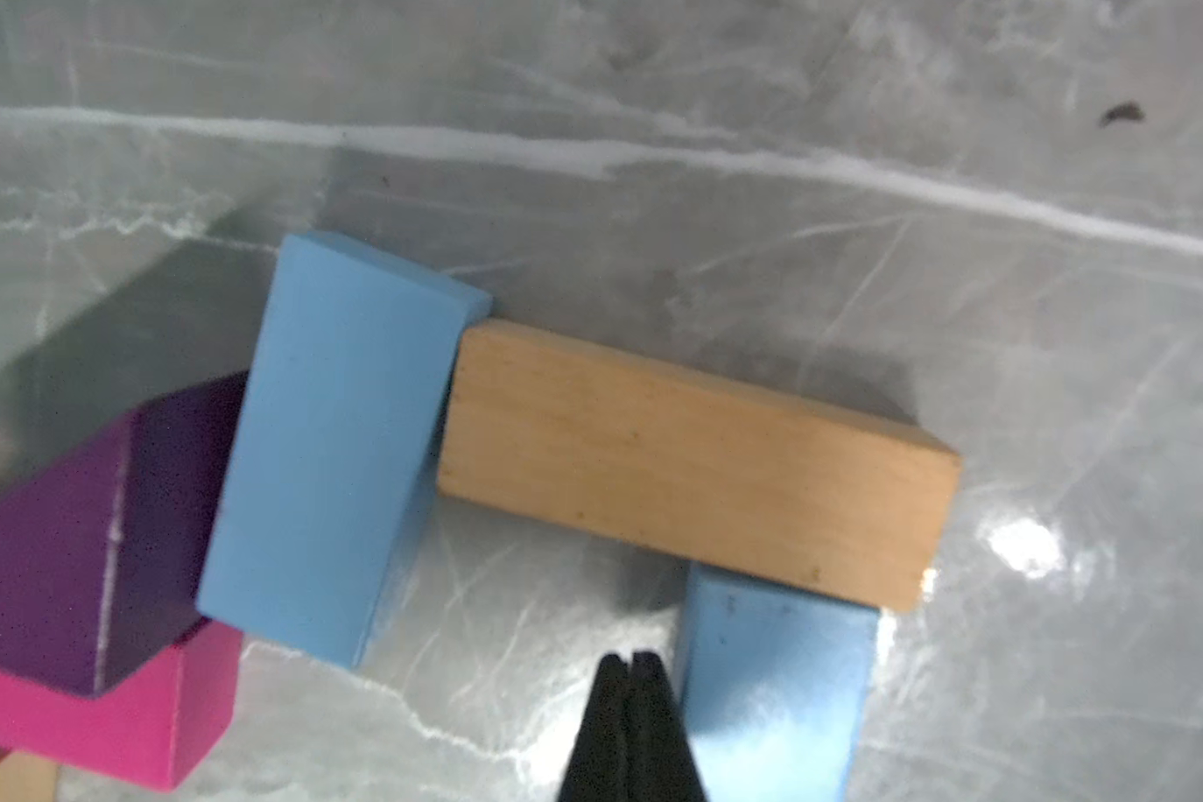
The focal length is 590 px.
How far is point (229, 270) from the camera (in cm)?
10.3
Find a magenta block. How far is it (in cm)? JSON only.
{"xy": [141, 734], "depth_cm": 9.9}
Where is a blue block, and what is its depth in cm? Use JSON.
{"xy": [327, 493], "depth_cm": 9.1}
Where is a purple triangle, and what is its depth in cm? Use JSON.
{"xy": [53, 588], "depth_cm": 8.0}
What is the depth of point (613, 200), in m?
0.097
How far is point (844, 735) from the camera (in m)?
0.088
